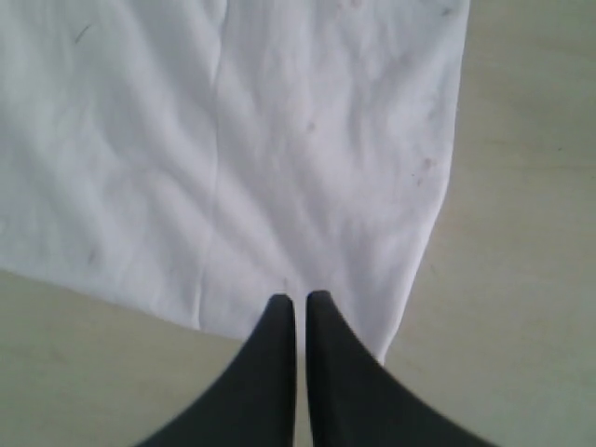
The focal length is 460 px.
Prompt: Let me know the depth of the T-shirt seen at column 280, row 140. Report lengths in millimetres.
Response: Seen from the camera, the T-shirt seen at column 280, row 140 lies at a depth of 226 mm.

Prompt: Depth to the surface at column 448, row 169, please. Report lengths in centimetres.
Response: Measured from the camera, the surface at column 448, row 169 is 21.2 cm away.

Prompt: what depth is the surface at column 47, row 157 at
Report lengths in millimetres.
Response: The distance between the lens and the surface at column 47, row 157 is 249 mm.

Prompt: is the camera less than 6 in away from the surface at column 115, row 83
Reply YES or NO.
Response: NO

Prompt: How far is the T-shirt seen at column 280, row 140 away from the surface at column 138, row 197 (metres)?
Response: Between the T-shirt seen at column 280, row 140 and the surface at column 138, row 197, the distance is 0.082 m.

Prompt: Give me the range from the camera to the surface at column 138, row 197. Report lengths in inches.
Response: Measured from the camera, the surface at column 138, row 197 is 9.5 in away.

